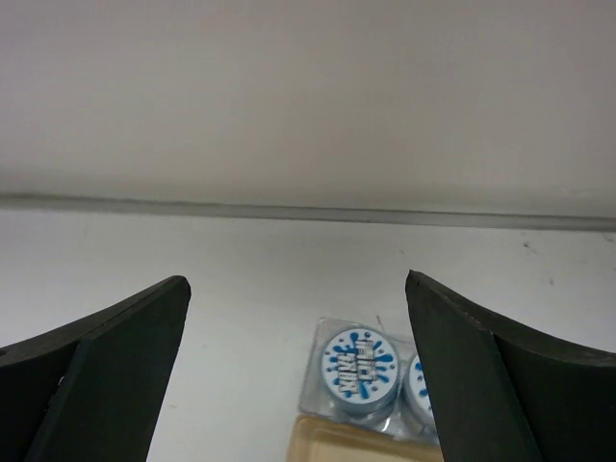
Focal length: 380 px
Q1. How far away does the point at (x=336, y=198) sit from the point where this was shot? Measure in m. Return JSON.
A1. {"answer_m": 0.466}

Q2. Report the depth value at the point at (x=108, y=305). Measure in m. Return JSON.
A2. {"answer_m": 0.445}

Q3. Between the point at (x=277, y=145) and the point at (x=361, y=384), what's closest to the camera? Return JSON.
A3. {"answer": "point at (x=361, y=384)"}

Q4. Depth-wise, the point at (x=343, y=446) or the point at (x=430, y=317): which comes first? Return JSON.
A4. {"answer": "point at (x=430, y=317)"}

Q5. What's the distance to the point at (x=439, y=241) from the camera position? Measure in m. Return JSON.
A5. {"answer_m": 0.421}

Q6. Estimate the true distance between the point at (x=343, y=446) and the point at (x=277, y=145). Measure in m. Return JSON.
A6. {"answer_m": 0.292}

